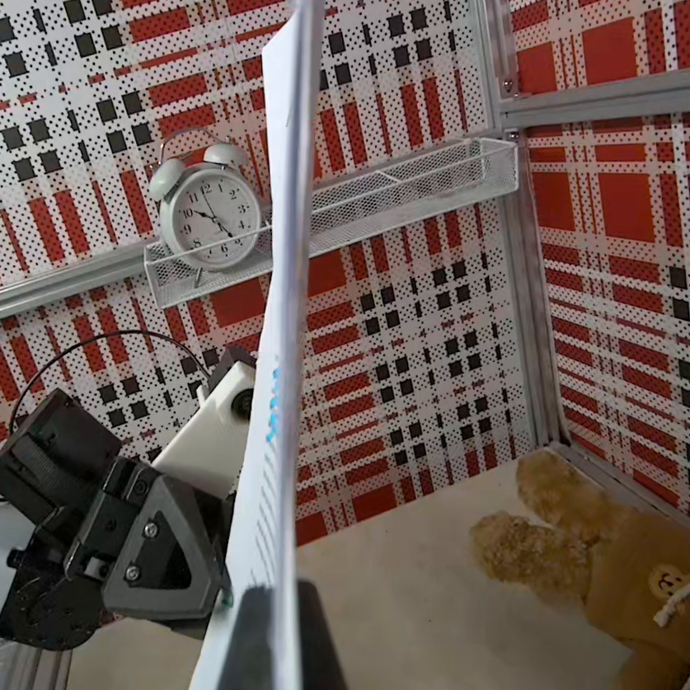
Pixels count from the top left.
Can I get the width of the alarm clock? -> approximately 11 centimeters
